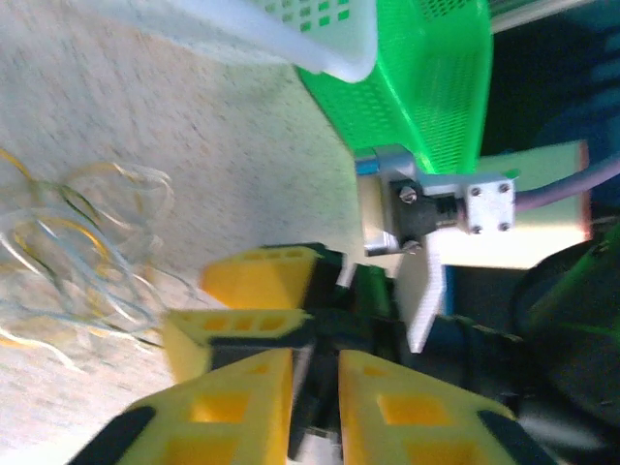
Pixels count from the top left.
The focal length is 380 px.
Which way is the white basket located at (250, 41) from the fingertips, left or right, and how far?
(A) left by 3.0 centimeters
(B) right by 3.0 centimeters
=> (A) left by 3.0 centimeters
How much does the wrist need to advance for the fingertips to be even with the white basket?
(A) 43.5 centimeters
(B) 22.7 centimeters
(C) 11.8 centimeters
=> (C) 11.8 centimeters
I want to point straight at the white basket. In my camera view, up or down?
(A) down
(B) up
=> (B) up
